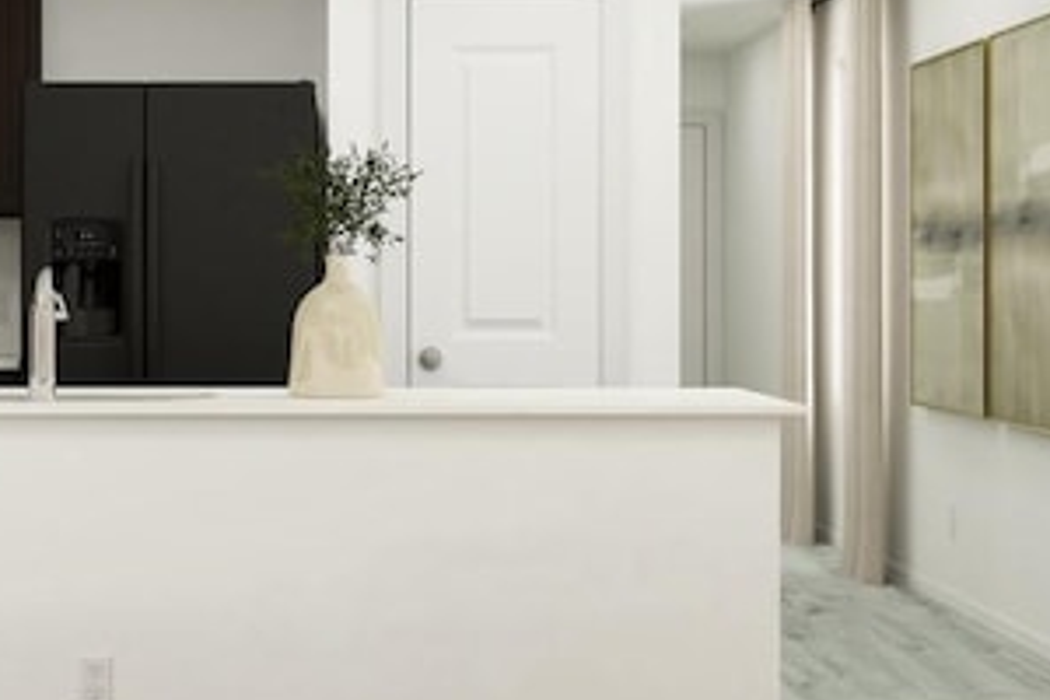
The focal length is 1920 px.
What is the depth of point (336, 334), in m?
4.055
